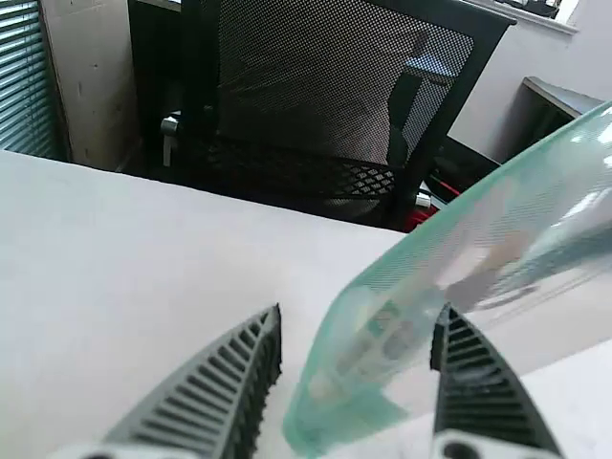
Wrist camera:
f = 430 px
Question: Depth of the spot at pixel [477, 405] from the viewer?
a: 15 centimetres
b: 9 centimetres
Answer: b

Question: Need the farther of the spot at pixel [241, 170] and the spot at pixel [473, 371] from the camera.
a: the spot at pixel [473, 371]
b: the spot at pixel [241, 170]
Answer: b

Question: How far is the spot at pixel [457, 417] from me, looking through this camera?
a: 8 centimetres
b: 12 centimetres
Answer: a

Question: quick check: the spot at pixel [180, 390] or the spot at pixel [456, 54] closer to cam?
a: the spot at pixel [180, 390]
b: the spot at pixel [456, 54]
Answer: a

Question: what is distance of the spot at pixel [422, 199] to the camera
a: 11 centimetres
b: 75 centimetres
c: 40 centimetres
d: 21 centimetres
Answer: b

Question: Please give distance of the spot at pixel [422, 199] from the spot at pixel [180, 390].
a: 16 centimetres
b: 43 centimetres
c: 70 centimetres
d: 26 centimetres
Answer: c

